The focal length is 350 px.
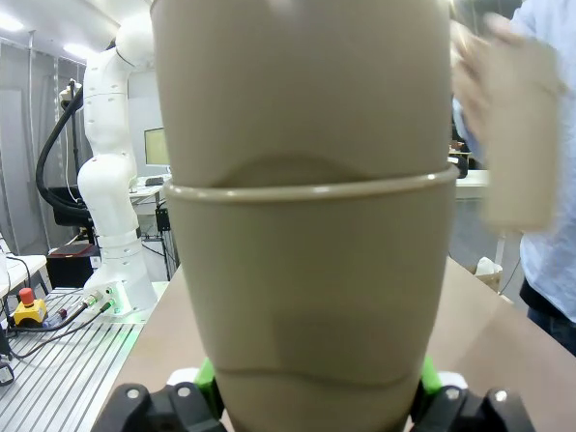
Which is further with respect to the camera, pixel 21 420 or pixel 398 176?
pixel 21 420

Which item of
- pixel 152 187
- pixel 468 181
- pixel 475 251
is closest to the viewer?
pixel 468 181

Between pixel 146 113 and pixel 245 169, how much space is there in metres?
4.148

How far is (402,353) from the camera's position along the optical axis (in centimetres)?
8.7

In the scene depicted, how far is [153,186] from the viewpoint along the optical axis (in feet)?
8.467

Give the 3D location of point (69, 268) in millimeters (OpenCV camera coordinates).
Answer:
(-1461, 333, 1975)

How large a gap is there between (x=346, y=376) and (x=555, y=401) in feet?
1.244

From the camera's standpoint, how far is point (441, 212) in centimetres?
7.9

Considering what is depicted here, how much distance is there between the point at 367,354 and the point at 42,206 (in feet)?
15.794

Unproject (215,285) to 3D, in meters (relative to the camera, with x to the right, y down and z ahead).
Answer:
(-0.018, 0.017, 0.083)

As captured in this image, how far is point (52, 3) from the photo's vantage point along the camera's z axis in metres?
2.488

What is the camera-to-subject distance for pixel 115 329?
2.385ft

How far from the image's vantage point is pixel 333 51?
0.204 feet

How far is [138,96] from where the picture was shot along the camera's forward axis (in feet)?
12.347

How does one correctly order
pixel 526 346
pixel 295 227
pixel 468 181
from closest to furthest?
pixel 295 227, pixel 526 346, pixel 468 181

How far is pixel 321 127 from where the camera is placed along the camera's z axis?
0.067m

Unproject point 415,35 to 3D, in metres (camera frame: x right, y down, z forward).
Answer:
(0.027, -0.039, 0.064)

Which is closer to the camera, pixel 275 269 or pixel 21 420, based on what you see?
pixel 275 269

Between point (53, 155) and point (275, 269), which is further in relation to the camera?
point (53, 155)

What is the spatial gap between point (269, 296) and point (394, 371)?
4.5 centimetres

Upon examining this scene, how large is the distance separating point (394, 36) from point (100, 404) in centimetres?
66.2

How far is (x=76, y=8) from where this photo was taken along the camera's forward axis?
2.784 m

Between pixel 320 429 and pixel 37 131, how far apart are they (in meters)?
4.842
